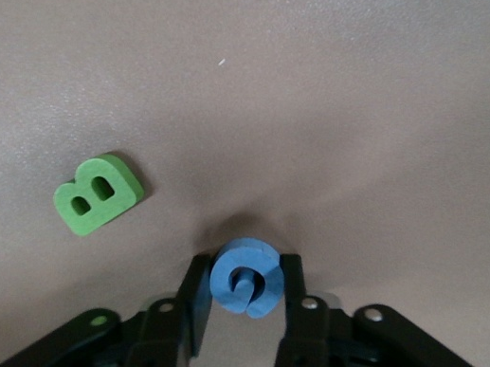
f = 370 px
Does the green small letter have a width larger than 0.05 m? Answer: no
